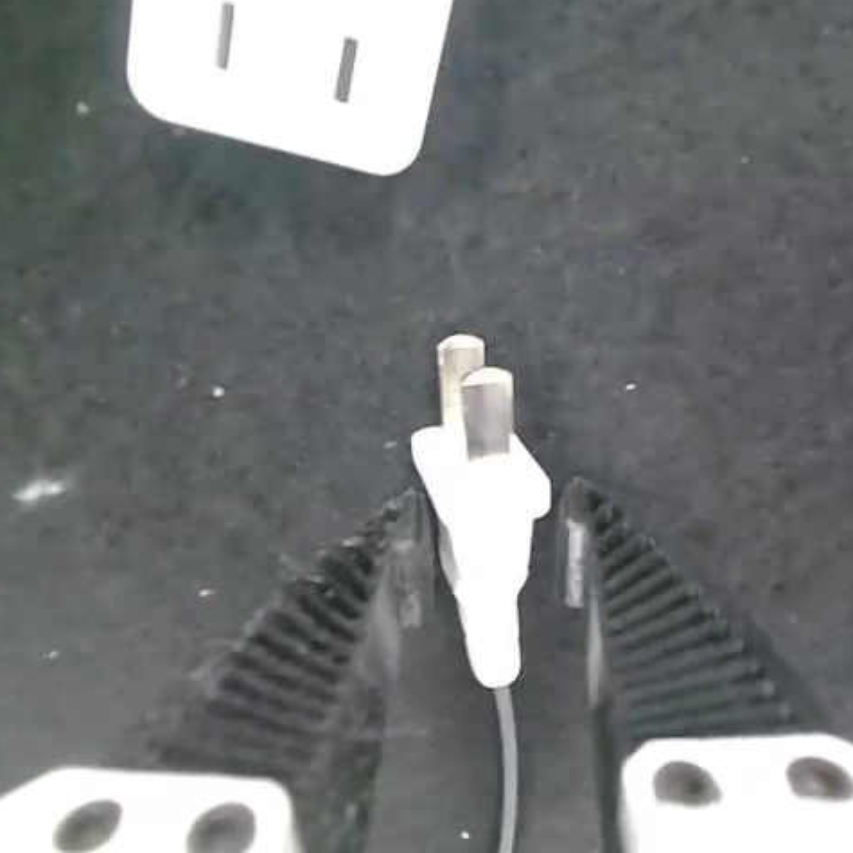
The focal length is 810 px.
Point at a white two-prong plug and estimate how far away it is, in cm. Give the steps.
Position in the image: (489, 489)
Edges: (439, 522), (550, 492)
Apparent size = √((550 − 439)² + (522 − 492)²) = 115 px
Physical size ≈ 1.6 cm
Distance = focal length × physical size / apparent size = 810 × 1.6 / 115 = 11.3 cm
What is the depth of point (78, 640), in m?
0.124
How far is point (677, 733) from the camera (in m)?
0.084
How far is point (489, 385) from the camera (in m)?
0.106
